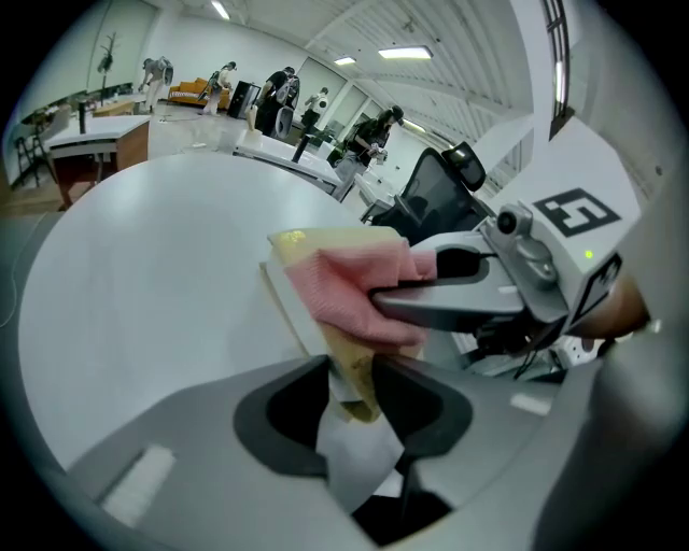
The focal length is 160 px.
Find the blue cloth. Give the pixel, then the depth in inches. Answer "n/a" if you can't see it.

n/a

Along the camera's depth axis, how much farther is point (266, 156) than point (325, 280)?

24.1 in

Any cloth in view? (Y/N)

Y

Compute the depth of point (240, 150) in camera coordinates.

24.7 in

